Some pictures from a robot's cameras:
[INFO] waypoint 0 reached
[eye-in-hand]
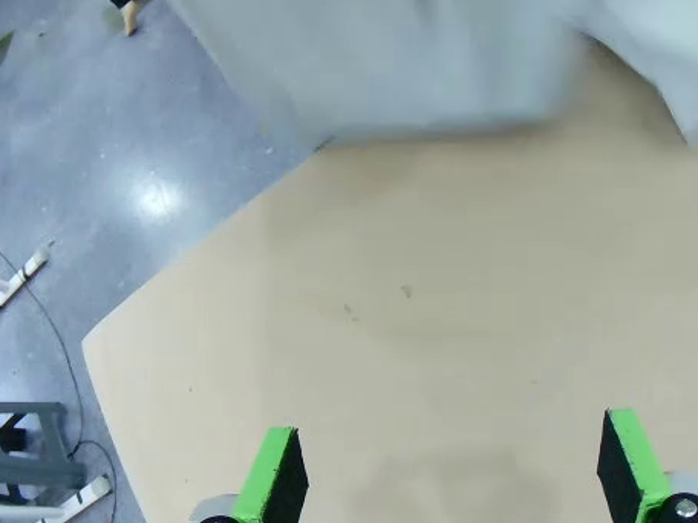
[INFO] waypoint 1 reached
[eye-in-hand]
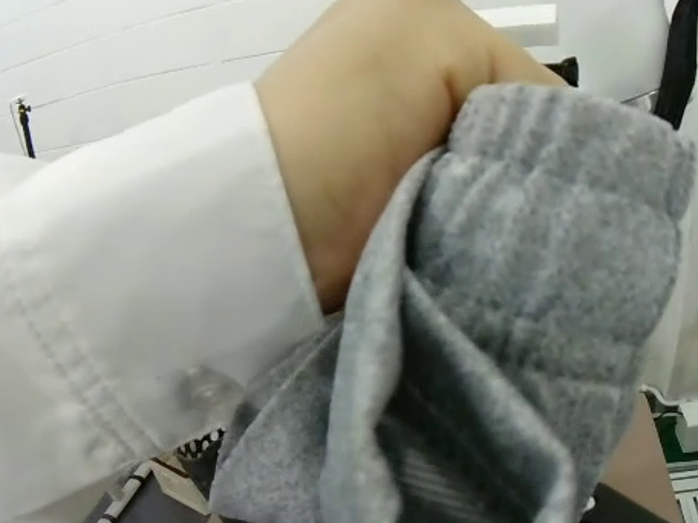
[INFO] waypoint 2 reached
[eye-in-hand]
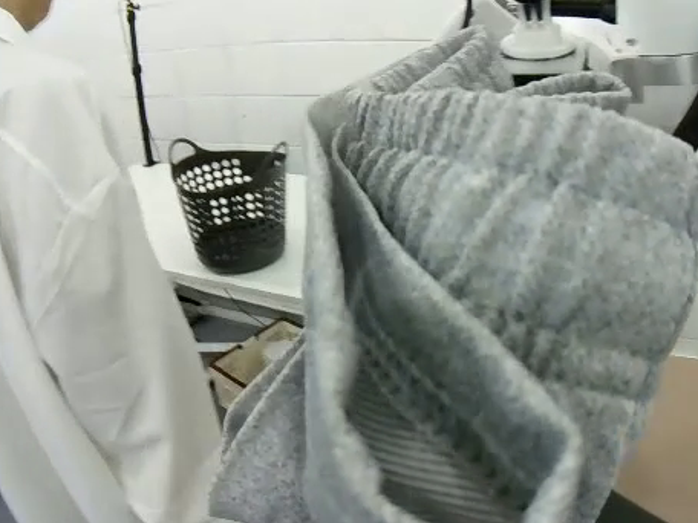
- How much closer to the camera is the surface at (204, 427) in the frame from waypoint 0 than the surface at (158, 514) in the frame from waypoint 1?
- 124.8 centimetres
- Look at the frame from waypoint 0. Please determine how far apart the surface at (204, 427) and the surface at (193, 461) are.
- 3.8 centimetres
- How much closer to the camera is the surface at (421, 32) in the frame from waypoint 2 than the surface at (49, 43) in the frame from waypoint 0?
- 84.0 centimetres
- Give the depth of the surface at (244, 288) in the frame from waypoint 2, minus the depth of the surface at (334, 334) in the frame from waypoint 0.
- 53.7 centimetres
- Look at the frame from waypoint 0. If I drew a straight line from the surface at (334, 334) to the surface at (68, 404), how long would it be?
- 161.9 centimetres
